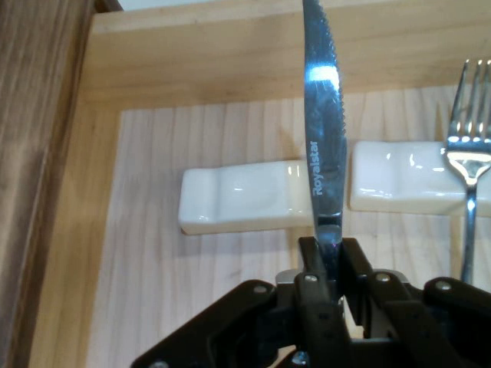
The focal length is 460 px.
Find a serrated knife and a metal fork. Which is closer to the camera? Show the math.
Serrated knife: pixel (324, 114), depth ≈ 16.3 cm
Metal fork: pixel (468, 149), depth ≈ 26.9 cm
Compare the depths: 16.3 < 26.9
Closer: serrated knife
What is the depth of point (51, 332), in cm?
30.3
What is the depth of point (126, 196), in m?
0.34
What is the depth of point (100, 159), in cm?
35.2
